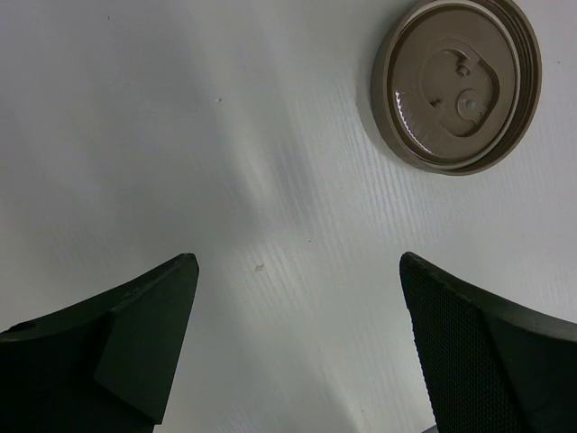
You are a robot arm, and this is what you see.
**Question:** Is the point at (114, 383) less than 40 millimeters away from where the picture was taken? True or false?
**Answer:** false

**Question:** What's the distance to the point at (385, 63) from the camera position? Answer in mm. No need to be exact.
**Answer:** 213

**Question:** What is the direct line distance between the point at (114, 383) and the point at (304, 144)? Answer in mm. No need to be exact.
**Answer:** 170

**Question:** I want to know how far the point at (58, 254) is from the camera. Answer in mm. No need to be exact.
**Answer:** 202

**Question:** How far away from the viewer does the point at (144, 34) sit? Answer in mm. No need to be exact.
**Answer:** 190

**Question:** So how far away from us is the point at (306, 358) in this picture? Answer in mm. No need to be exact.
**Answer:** 253

